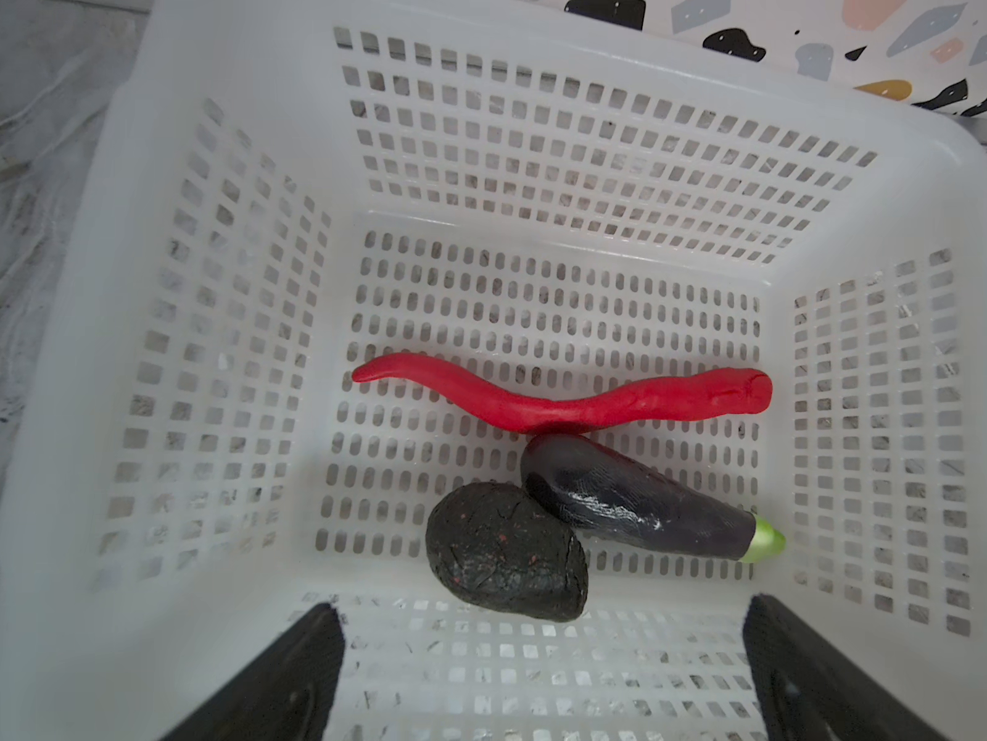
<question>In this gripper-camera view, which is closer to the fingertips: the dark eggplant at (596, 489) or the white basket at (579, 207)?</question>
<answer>The dark eggplant</answer>
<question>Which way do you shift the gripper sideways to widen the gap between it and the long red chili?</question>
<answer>Left</answer>
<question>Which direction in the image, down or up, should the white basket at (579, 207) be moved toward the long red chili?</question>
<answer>Down</answer>
